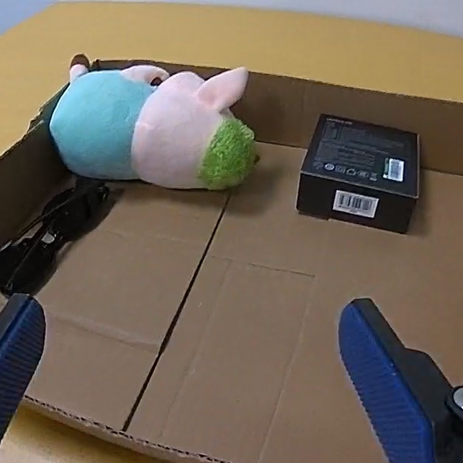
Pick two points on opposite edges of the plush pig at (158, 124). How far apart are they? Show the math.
Real span ≈ 18.0 cm
Opposite edges: (51, 116), (252, 131)
Span in pixels = √((252 − 51)² + (131 − 116)²) = 202 px
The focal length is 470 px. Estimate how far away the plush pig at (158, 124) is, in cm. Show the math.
Depth = focal length × real span / span in pixels = 470 × 18.0 / 202 = 41.9 cm
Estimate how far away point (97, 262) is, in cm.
37.2
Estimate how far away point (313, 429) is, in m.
0.25
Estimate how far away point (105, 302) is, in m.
0.34
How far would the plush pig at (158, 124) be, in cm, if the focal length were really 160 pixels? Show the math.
Depth = focal length × real span / span in pixels = 160 × 18.0 / 202 = 14.3 cm
